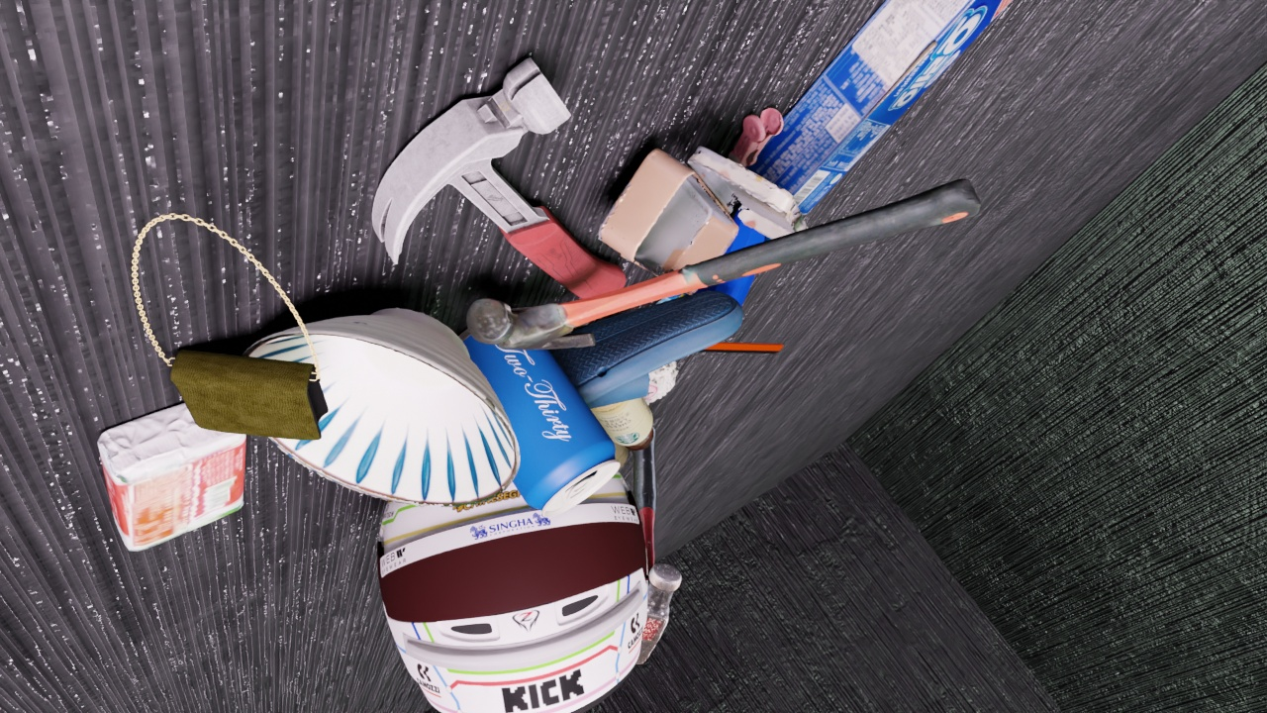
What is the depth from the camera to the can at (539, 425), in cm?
69.3
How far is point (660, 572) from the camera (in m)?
0.96
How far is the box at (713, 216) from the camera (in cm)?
67.9
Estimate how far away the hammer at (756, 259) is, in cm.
61.5
